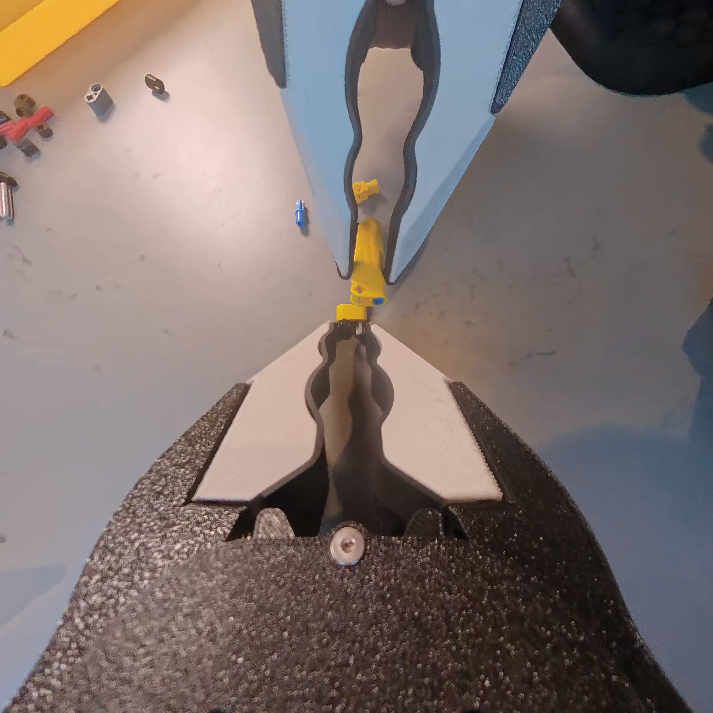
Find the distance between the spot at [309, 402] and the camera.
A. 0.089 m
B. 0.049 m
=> A
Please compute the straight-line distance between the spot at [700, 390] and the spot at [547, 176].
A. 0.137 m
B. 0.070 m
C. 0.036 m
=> A
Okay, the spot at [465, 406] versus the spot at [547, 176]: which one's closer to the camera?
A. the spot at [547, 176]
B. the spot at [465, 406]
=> B
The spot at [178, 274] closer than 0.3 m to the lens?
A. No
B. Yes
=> B
